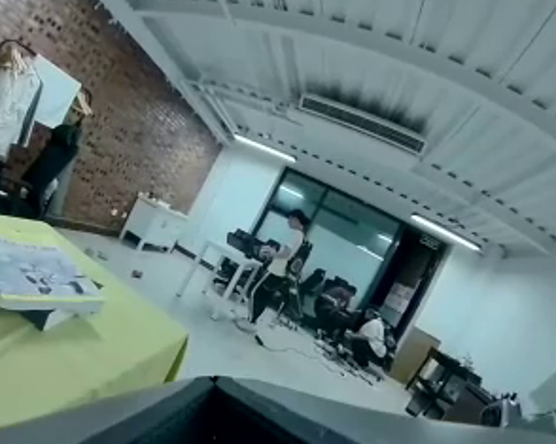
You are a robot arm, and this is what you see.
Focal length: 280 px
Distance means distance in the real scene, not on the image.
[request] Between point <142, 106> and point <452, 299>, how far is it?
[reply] ~5.86m
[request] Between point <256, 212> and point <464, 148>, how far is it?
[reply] ~3.22m
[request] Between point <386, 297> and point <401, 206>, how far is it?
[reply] ~1.62m
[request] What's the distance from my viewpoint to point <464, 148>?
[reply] ~2.98m
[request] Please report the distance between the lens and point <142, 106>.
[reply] ~3.41m
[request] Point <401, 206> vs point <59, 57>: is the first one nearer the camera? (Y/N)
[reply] N
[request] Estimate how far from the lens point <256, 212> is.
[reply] ~5.01m
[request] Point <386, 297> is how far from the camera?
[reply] ~5.13m
